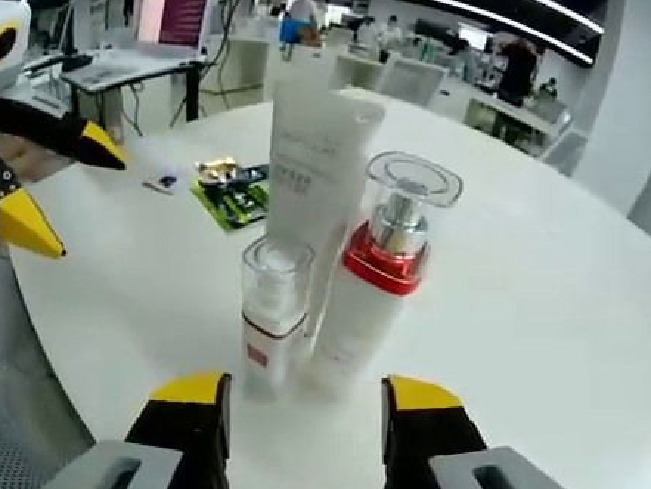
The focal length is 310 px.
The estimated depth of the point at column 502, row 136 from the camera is 247.6 cm.
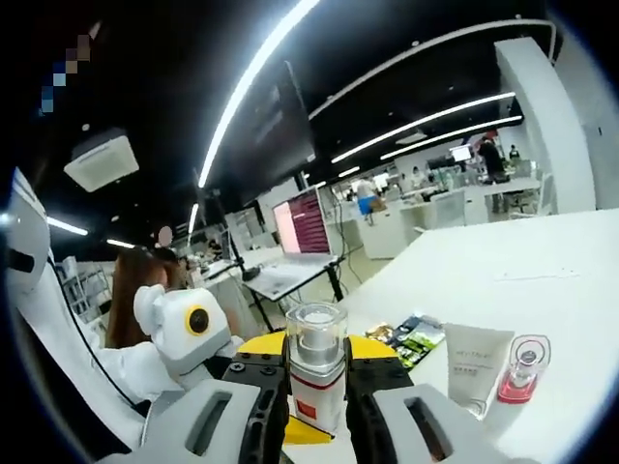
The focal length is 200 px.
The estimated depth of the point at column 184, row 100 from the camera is 140.9 cm.
